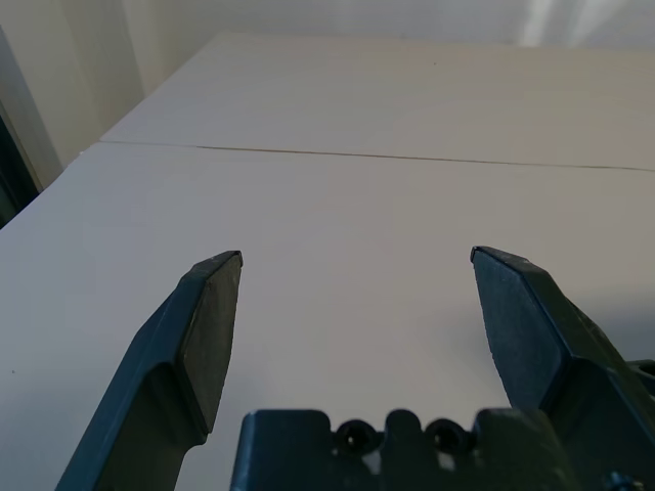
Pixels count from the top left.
(1) Could you work out the distance between the spot at pixel [147, 467] and the spot at pixel [511, 297]?
(A) 8 cm
(B) 21 cm
(C) 13 cm
Solution: A
(2) Which has the larger depth value, the spot at pixel [147, 467] or the spot at pixel [299, 389]?
(A) the spot at pixel [299, 389]
(B) the spot at pixel [147, 467]
Solution: A
(3) Taking 3 cm as the threshold, is the spot at pixel [186, 382] beyond it from the camera?
(A) Yes
(B) No
Solution: A
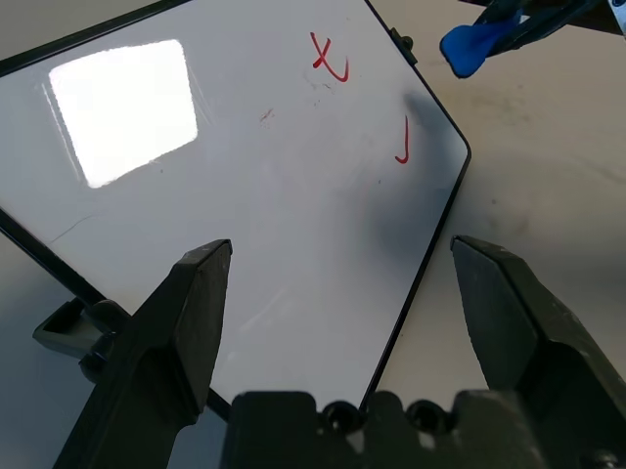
(4) Could you work out the distance between the spot at pixel [5, 81] and the spot at pixel [318, 325]?
(A) 16 cm
(B) 8 cm
Solution: A
(5) Which has the larger depth value, the spot at pixel [69, 168] or the spot at pixel [125, 63]?
(A) the spot at pixel [125, 63]
(B) the spot at pixel [69, 168]
Solution: A
(6) Taking 60 cm as the threshold, is the spot at pixel [494, 193] beyond it from the camera?
(A) No
(B) Yes
Solution: A
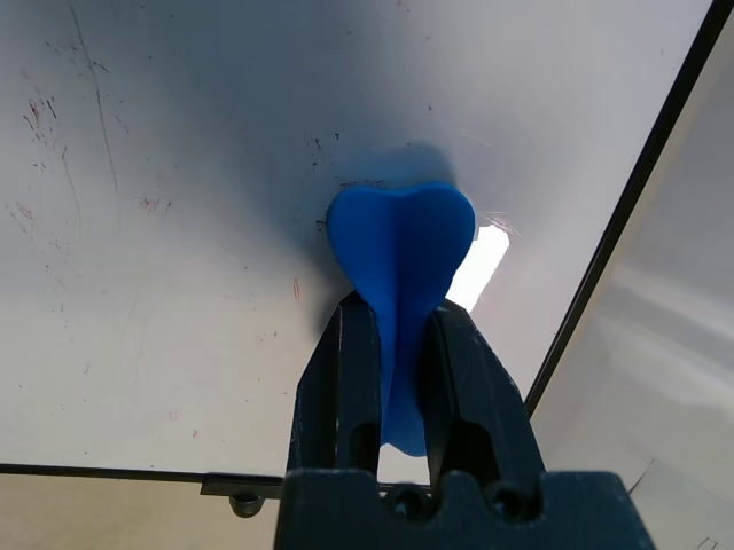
(7) Could you work out the distance between the spot at pixel [372, 262] and the spot at pixel [497, 399]?
(A) 10 cm
(B) 4 cm
(C) 15 cm
(D) 6 cm
Solution: B
(8) Which has the larger depth value, the spot at pixel [497, 399] or the spot at pixel [266, 273]?
(A) the spot at pixel [497, 399]
(B) the spot at pixel [266, 273]
Solution: B
(9) Taking 20 cm as the threshold, is the spot at pixel [372, 262] beyond it from the camera?
(A) Yes
(B) No
Solution: B
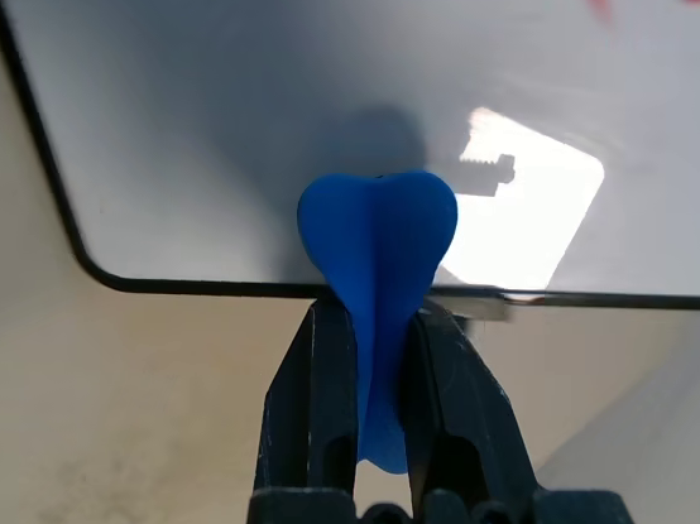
(10) Could you work out the distance between the spot at pixel [403, 181] and the spot at pixel [274, 198]?
(A) 7 cm
(B) 4 cm
Solution: B
(11) Which has the larger depth value, the spot at pixel [317, 440] or the spot at pixel [274, 198]?
(A) the spot at pixel [317, 440]
(B) the spot at pixel [274, 198]
Solution: B
(12) Taking 4 cm as the threshold, is the spot at pixel [573, 10] beyond it from the camera?
(A) Yes
(B) No
Solution: A
